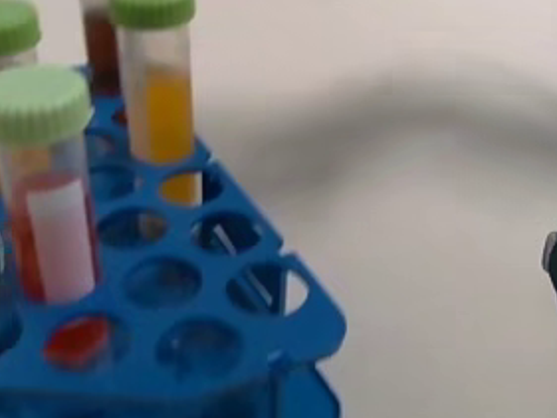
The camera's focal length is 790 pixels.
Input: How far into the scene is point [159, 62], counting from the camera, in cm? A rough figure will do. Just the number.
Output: 32
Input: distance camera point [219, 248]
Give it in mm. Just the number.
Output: 308
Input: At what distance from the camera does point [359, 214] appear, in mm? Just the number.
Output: 378
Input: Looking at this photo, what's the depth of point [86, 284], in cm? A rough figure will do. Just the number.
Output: 26
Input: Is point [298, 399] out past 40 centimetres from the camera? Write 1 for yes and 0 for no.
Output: 0
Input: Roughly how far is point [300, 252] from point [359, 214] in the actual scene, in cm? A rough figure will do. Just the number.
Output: 4
